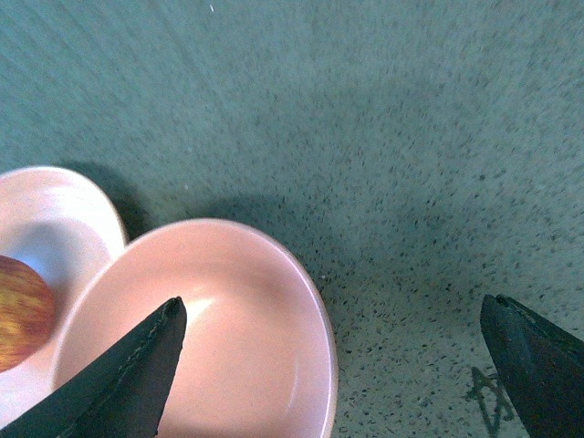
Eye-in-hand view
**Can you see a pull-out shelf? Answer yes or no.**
no

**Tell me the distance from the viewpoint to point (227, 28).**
12.0 inches

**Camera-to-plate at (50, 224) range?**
10.7 inches

